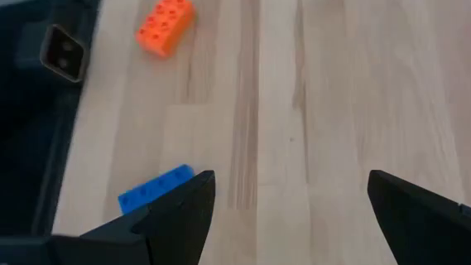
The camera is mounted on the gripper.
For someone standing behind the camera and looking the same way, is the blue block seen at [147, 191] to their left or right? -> Left.
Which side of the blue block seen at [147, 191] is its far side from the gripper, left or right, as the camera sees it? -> Left.
